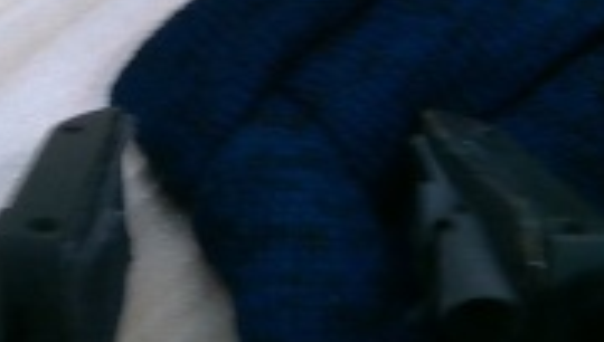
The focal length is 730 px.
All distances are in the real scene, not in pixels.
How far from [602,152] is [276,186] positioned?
0.04 metres

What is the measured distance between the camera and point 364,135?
0.09m

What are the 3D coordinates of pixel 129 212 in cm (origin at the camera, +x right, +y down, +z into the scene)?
(-2.4, 0.6, 10.0)

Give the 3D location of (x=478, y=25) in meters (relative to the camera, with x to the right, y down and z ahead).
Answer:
(0.023, -0.019, 0.099)

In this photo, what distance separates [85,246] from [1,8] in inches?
2.59

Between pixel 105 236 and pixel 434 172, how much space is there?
0.04m

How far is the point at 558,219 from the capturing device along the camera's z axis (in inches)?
2.93

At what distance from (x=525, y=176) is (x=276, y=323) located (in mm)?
32

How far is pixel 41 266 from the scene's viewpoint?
6.8 cm

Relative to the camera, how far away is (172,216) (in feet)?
0.34

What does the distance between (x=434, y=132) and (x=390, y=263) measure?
17mm

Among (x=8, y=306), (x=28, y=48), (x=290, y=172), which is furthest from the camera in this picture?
(x=28, y=48)

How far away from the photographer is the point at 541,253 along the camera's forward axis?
2.85 inches

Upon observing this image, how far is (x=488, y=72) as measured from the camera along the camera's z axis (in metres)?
0.10

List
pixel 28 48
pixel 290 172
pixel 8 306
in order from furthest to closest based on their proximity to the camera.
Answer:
pixel 28 48 > pixel 290 172 > pixel 8 306

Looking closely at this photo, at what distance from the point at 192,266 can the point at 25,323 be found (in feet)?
0.14

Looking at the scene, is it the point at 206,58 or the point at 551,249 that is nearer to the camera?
the point at 551,249

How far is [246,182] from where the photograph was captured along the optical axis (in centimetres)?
8.9

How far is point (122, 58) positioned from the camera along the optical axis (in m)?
0.12

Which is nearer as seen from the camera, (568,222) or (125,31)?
(568,222)

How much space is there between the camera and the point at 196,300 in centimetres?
11.1

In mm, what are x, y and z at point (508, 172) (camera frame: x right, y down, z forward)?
(22, 0, 83)

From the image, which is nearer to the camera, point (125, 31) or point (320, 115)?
point (320, 115)
